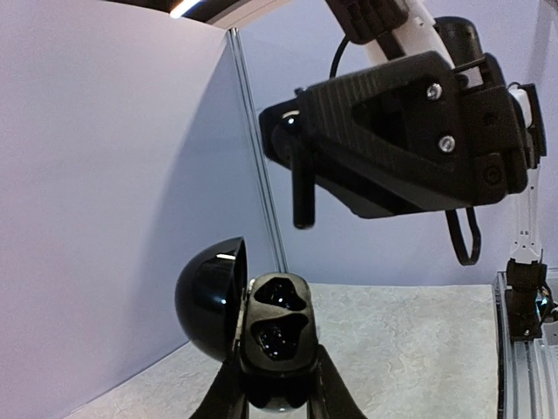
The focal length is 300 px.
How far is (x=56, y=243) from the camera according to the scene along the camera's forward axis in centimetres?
49.2

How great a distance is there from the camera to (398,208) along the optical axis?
12.2cm

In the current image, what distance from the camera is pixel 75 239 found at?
0.528m

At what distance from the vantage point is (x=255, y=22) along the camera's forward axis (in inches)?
36.58

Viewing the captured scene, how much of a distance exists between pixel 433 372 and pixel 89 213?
0.751 m

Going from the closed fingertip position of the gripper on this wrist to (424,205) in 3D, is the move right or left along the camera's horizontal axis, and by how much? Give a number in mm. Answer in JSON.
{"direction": "right", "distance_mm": 56}

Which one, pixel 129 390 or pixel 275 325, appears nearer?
pixel 275 325

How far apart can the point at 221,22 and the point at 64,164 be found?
7.736 feet

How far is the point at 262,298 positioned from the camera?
9.1cm

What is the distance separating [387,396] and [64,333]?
63.3cm

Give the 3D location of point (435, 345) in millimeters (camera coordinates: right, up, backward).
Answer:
(314, -275, -485)

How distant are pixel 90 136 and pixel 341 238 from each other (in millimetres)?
764

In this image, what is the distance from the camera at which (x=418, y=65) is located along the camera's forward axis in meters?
0.094

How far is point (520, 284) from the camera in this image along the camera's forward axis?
0.430 metres

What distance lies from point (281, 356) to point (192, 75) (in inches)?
35.46

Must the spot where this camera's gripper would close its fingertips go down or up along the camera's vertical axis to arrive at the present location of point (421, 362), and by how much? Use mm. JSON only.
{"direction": "down", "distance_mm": 237}

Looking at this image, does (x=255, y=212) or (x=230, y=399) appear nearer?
(x=230, y=399)

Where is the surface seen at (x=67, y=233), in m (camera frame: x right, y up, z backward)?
(-0.436, -0.058, -0.515)

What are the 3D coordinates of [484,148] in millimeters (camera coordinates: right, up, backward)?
(82, 22, -97)

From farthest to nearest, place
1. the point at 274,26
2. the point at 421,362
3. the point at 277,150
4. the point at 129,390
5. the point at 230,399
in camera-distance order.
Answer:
the point at 274,26
the point at 129,390
the point at 421,362
the point at 277,150
the point at 230,399

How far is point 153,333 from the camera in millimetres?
651

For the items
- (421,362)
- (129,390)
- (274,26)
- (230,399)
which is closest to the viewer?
(230,399)

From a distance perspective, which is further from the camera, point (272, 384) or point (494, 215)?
point (494, 215)

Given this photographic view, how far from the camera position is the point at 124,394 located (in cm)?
49.3

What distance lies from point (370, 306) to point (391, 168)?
708mm

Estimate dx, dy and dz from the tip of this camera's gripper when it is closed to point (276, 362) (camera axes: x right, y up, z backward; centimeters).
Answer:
(0.0, 1.2, 2.3)

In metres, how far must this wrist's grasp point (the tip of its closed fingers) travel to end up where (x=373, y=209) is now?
0.071
